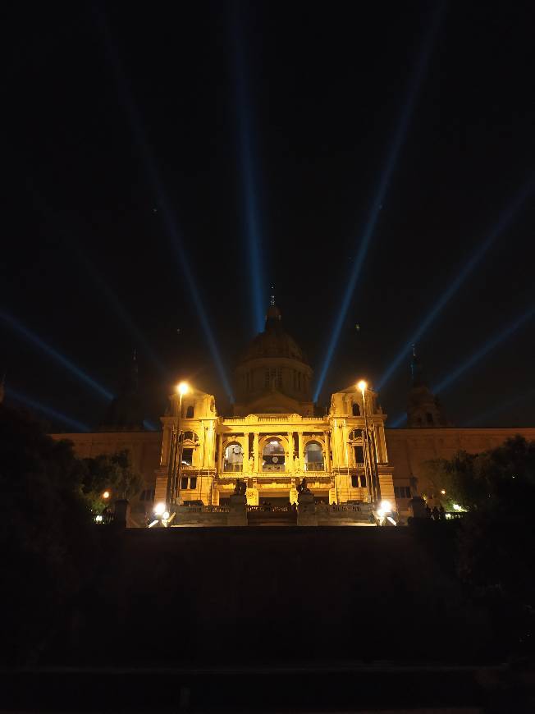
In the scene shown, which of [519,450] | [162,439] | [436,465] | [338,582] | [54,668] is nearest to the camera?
[54,668]

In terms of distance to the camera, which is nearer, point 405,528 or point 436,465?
point 405,528

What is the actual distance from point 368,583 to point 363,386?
13.2m

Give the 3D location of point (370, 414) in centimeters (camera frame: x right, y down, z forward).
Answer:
(997, 552, 4950)

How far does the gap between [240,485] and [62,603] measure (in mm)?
14790

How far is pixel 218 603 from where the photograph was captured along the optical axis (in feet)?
69.2

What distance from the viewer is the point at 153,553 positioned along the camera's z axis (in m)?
23.3

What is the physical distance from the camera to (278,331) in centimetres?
6600

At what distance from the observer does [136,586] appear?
71.7 feet

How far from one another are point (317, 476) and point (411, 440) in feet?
49.8

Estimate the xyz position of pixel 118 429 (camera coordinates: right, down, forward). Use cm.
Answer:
(-1832, 893, 6291)

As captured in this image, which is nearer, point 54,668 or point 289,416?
point 54,668

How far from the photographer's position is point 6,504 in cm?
1738

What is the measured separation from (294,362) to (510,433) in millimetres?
25412

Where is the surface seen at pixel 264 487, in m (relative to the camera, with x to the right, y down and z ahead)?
(-0.26, 11.71, 46.06)

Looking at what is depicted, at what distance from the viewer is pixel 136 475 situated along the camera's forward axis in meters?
45.5

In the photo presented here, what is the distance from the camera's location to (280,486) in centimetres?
4600

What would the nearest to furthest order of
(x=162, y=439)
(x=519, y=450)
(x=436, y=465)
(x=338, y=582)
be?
(x=338, y=582), (x=519, y=450), (x=436, y=465), (x=162, y=439)

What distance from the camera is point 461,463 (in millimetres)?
39625

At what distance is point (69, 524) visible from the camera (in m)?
19.8

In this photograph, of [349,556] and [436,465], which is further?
[436,465]

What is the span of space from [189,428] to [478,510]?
33.1m

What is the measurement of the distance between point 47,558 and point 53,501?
199 centimetres
